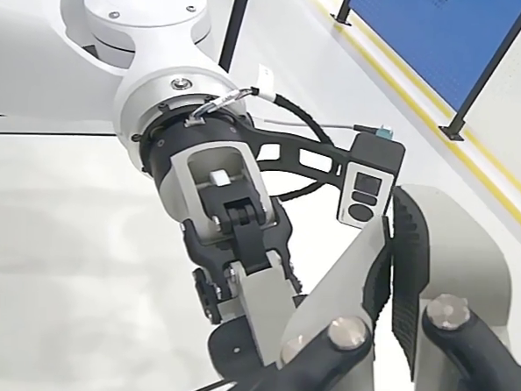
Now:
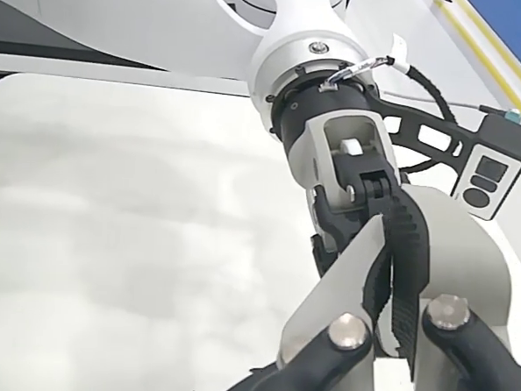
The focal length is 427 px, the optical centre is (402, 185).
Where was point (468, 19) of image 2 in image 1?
[369, 41]
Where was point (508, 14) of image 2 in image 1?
[406, 34]
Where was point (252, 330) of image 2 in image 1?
[156, 377]
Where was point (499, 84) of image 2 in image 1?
[406, 101]
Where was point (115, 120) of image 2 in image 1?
out of view
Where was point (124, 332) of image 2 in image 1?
out of view
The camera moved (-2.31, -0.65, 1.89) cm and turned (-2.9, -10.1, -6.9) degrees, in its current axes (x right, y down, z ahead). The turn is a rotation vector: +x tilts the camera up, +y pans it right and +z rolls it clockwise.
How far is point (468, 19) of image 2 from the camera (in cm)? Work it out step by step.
Same point in image 1: (369, 41)
Lens distortion: small
Without the rotation = (369, 41) rotated by (2.9, 10.1, 6.9) degrees = (464, 17)
Parallax in x = 464 - 468 = -4 px, too small to triangulate
Depth by eye ≈ 225.9 cm
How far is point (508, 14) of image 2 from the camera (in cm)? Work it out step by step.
Same point in image 1: (406, 34)
Lens distortion: small
Without the rotation = (406, 34) rotated by (2.9, 10.1, 6.9) degrees = (503, 12)
Parallax in x = 503 - 508 = -5 px, too small to triangulate
Depth by eye ≈ 205.8 cm
